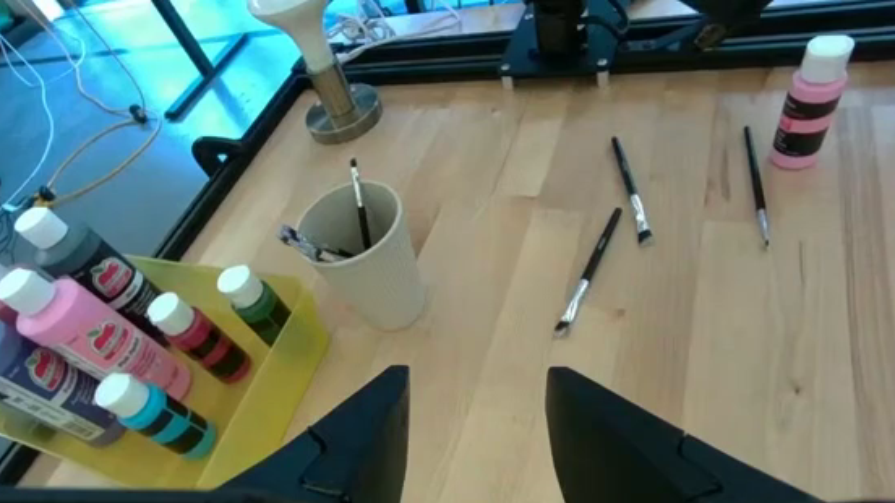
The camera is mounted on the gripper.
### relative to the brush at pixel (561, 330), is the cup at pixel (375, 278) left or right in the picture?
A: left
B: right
A

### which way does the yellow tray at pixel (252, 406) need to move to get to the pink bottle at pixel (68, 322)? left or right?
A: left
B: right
A

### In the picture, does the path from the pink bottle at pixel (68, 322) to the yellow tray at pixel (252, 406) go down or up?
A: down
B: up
A

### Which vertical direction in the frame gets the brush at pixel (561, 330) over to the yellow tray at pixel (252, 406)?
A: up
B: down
B

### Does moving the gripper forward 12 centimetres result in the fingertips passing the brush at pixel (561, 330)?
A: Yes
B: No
B

